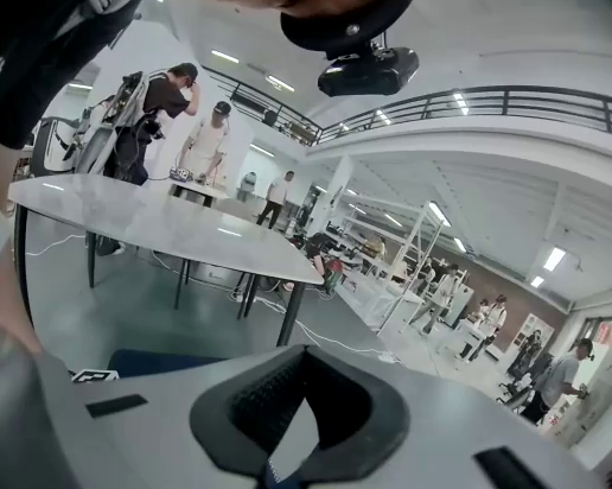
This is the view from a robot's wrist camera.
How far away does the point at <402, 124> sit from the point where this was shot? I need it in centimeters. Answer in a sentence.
Along the camera's viewing axis, the point at <402, 124> is 226.1 cm out.
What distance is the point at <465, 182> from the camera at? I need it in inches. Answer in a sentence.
From the lens, the point at <465, 182> is about 94.6 in away.
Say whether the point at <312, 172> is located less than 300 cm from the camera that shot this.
No.
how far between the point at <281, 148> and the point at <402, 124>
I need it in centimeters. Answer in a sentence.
In the real scene, the point at <281, 148> and the point at <402, 124> are separated by 388.0 cm, point to point.
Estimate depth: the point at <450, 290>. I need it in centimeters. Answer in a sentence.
In camera coordinates, the point at <450, 290> has a depth of 307.0 cm.
